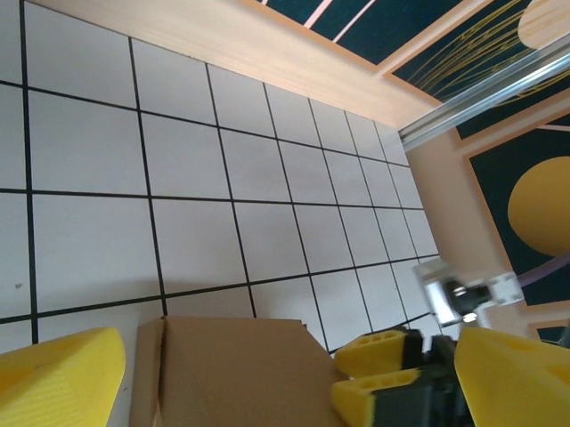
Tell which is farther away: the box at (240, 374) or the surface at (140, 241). The surface at (140, 241)
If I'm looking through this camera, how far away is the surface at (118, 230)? About 32.2 centimetres
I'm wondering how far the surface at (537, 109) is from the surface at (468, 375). About 74.6 centimetres
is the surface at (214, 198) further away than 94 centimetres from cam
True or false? False
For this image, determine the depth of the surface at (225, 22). About 41.4 centimetres
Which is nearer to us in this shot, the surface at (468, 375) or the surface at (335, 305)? The surface at (468, 375)
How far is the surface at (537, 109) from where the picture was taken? About 65.0 centimetres
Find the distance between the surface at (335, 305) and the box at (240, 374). About 24.7 centimetres
